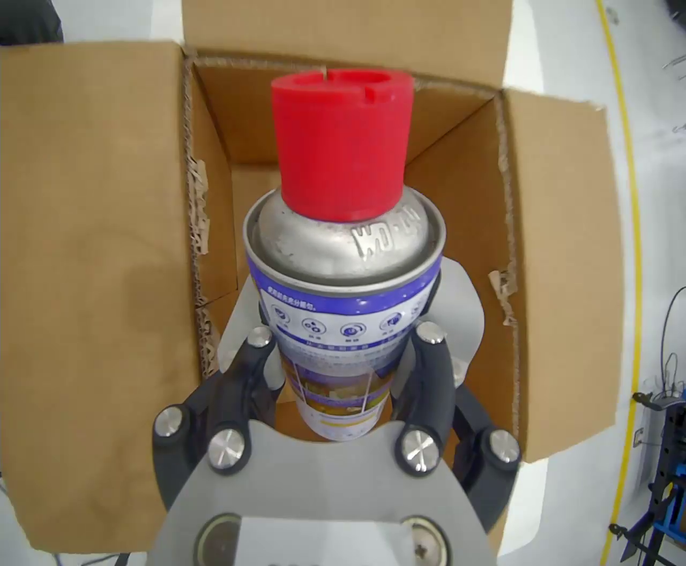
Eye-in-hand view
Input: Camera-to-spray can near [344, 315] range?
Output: about 2.8 inches
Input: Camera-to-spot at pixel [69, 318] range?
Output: about 4.9 inches
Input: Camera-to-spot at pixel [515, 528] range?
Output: about 15.8 inches
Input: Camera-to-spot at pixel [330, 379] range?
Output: about 3.6 inches
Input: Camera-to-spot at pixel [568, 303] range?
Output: about 8.0 inches
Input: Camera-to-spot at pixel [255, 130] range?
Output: about 8.9 inches
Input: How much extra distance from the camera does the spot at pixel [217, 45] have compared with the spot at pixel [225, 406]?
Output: about 2.8 inches
